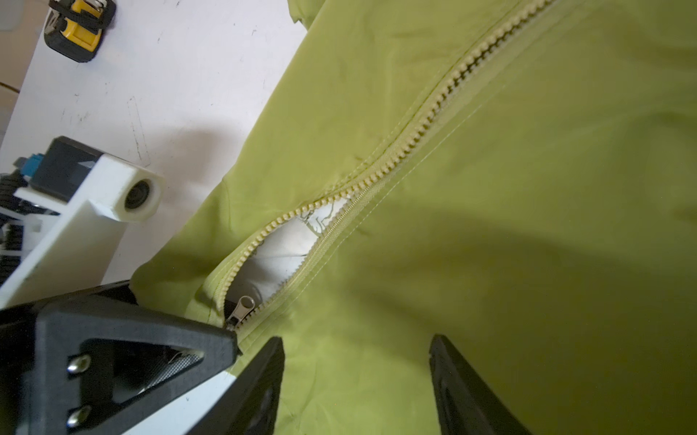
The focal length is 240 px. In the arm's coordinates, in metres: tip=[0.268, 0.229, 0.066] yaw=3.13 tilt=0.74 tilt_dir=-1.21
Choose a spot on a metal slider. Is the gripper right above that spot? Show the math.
Metal slider: pixel (241, 306)
Spot straight below the gripper: (382, 322)
Error right in the picture ≈ -0.101 m
Error up in the picture ≈ 0.005 m
Picture right, in the arm's axes = (cos(yaw), sin(yaw)) = (cos(3.13), sin(3.13)) = (-1.000, 0.012)
Picture up, in the arm's axes = (-sin(yaw), cos(yaw)) = (-0.012, -1.000)
Move = error right * picture right + error up * picture up = -0.101 * (-1.000, 0.012) + 0.005 * (-0.012, -1.000) = (0.101, -0.006) m
New position = tip + move = (0.268, 0.229) + (0.101, -0.006) = (0.369, 0.223) m
Distance to move = sqrt(0.101^2 + (-0.006)^2) = 0.101 m
Lined up (within 0.02 m)? 0.101 >= 0.02, so no
